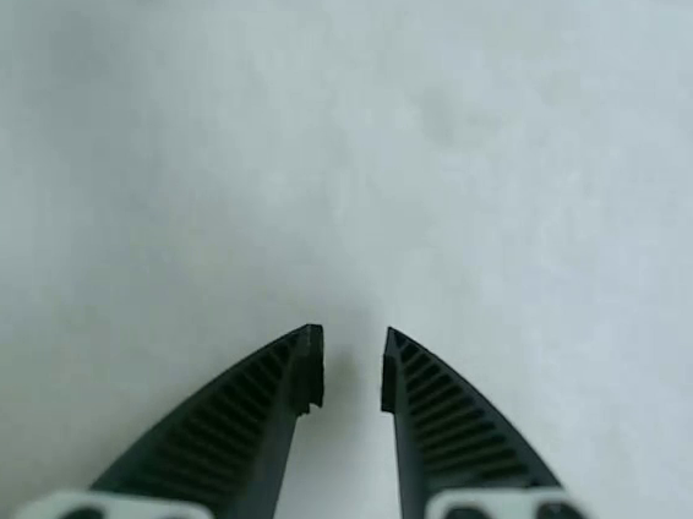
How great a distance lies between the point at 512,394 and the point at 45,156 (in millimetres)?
139

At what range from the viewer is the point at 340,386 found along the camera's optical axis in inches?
5.77

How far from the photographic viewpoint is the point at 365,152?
15.0 cm

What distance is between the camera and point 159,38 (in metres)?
0.15

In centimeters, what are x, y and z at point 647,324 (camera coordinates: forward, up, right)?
(14.3, -1.7, 7.8)

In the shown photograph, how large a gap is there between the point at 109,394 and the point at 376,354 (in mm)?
70

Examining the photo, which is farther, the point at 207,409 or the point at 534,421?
the point at 534,421

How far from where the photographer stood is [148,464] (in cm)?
8.9

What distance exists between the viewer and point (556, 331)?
0.469 ft

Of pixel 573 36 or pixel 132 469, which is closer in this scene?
pixel 132 469

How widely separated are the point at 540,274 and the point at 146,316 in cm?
10.4

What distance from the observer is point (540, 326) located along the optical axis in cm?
14.3

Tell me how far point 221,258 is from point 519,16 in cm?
10.3

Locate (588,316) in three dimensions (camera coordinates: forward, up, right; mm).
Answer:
(143, -15, 63)

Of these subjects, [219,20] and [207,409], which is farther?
[219,20]

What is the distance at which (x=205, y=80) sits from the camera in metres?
0.15

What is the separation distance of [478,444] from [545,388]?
0.186ft

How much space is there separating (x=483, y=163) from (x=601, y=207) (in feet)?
0.11

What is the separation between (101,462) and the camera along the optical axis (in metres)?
0.14

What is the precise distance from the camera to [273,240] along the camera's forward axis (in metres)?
0.15

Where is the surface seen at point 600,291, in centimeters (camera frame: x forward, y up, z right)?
(14.3, -0.8, 6.6)
